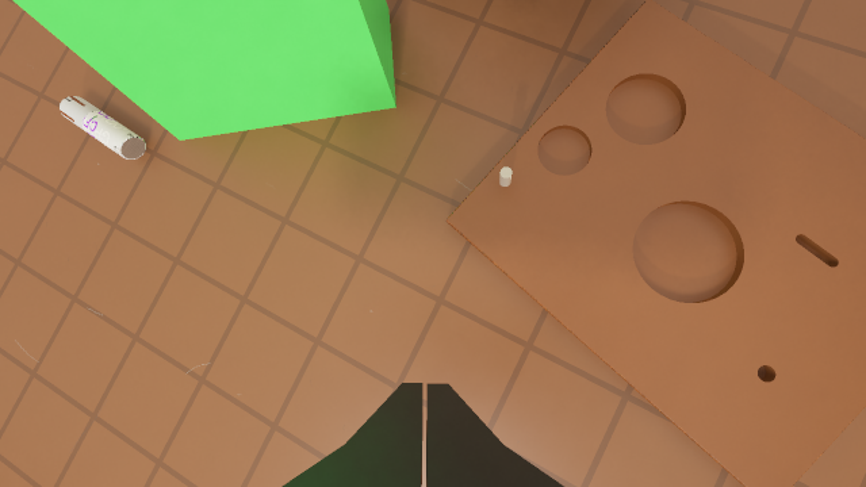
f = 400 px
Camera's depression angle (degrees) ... 79°
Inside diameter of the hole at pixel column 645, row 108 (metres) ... 0.034m
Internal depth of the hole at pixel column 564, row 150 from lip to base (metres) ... 0.004m
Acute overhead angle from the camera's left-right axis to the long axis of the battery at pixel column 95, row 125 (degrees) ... 33°
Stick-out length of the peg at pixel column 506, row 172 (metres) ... 0.014m
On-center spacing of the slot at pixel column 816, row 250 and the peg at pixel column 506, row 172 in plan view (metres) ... 0.130m
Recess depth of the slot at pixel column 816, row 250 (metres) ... 0.005m
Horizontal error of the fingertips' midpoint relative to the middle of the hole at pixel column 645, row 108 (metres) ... 0.144m
